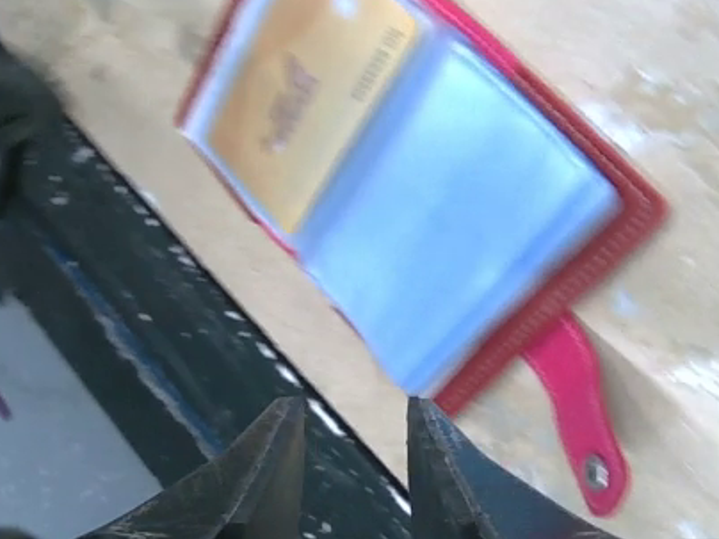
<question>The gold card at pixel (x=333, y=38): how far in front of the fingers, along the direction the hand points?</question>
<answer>0.128 meters</answer>
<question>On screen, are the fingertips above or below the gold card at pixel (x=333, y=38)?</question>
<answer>below</answer>
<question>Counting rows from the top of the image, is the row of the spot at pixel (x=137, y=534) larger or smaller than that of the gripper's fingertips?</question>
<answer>larger</answer>
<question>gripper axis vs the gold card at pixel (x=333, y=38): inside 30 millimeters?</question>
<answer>yes</answer>
